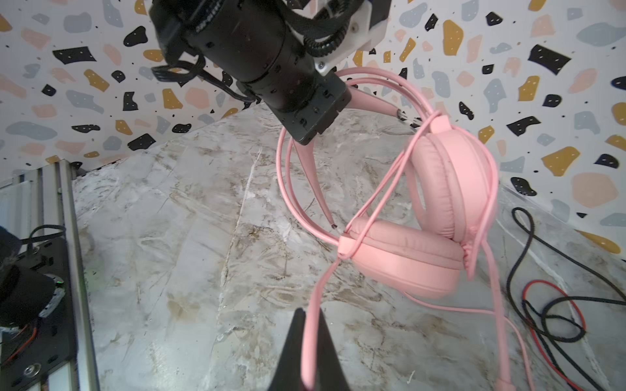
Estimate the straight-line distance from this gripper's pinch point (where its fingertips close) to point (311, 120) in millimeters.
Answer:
164

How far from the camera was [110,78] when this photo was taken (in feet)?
1.505

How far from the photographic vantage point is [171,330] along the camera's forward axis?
0.987 feet

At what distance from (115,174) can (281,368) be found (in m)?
0.572

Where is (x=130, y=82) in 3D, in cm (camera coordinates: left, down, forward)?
(38.9, -22.8, 48.3)

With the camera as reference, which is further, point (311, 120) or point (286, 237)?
point (286, 237)

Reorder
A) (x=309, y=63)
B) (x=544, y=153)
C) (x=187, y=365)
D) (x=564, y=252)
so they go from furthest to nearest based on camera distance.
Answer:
(x=544, y=153), (x=564, y=252), (x=187, y=365), (x=309, y=63)

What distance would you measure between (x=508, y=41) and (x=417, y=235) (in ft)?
1.412

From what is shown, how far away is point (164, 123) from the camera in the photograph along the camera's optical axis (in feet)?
1.871

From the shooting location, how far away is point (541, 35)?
1.152 feet

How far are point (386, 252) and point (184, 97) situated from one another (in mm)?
605

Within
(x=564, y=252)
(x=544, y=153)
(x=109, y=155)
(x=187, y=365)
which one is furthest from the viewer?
(x=109, y=155)

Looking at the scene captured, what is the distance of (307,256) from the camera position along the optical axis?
0.364 metres

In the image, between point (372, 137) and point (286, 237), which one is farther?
point (372, 137)

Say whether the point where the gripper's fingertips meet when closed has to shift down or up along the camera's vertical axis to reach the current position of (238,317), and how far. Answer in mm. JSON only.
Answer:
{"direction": "down", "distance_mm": 113}

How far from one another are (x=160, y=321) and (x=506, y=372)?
0.458 meters

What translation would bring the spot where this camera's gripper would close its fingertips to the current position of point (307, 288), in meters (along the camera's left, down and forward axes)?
(0.000, 0.085, 0.240)

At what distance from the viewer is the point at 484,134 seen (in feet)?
1.556

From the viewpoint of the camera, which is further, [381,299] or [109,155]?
[109,155]

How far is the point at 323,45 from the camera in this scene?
17.5cm

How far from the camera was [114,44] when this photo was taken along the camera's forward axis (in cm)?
43.6

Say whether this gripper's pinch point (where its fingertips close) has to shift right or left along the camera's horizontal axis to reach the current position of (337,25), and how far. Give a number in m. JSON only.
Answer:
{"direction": "right", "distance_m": 0.023}

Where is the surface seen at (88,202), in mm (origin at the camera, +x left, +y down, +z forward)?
(422, 16, 423)

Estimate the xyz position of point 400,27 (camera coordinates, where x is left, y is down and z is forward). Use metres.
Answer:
(-0.214, -0.362, 0.511)

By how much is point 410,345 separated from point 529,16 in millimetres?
509

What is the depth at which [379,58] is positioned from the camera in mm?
586

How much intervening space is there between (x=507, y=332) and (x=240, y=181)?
0.487 meters
